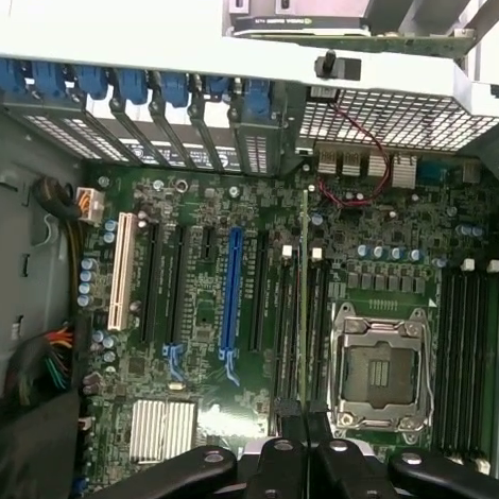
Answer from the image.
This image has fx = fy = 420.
the CPU socket physical width:
75 millimeters
depth at the CPU socket:
315 millimeters
